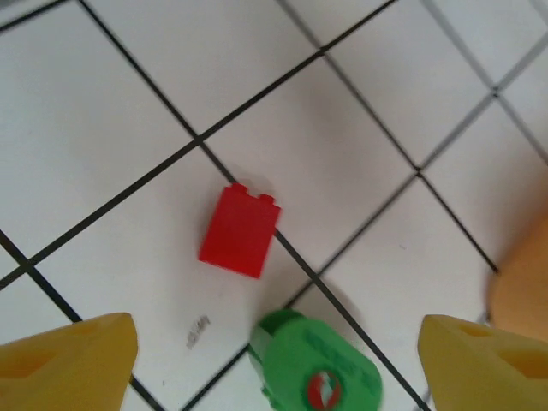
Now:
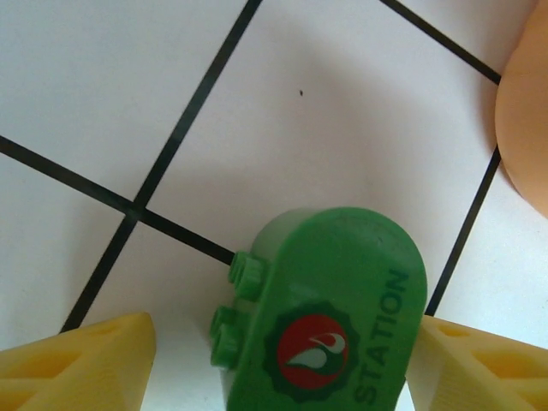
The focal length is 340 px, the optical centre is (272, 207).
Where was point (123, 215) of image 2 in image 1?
[309, 278]
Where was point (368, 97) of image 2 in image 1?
[432, 260]
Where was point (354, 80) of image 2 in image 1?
[427, 249]
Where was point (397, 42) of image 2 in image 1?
[452, 237]
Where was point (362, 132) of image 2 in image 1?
[424, 276]
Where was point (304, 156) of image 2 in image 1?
[395, 279]
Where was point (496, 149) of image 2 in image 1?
[488, 308]
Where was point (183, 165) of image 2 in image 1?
[341, 264]
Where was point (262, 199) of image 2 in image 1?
[370, 293]
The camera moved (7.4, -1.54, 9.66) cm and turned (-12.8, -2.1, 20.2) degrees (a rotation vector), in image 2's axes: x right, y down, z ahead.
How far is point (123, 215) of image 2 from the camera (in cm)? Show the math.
In image 1: (309, 278)
Lens distortion: small
With the camera's turn undone = (309, 278) rotated by (12.8, 2.1, -20.2) degrees = (330, 184)
Disparity in x = 330 - 123 = 207 px
Pixels from centre = 330 - 272 = 58 px
Depth = (focal length * move right - pixels from centre * move ahead) / disparity = (340 * 7.4 - 58 * 9.66) / 207 = (2516 - 560.28) / 207 = 1955.72 / 207 = 9.4 cm
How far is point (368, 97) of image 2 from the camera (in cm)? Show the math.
In image 1: (432, 260)
Lens distortion: small
With the camera's turn undone = (432, 260) rotated by (12.8, 2.1, -20.2) degrees = (444, 123)
Disparity in x = 444 - 368 = 76 px
Pixels from centre = 444 - 272 = 172 px
Depth = (focal length * move right - pixels from centre * move ahead) / disparity = (340 * 7.4 - 172 * 9.66) / 76 = (2516 - 1661.52) / 76 = 854.48 / 76 = 11.2 cm
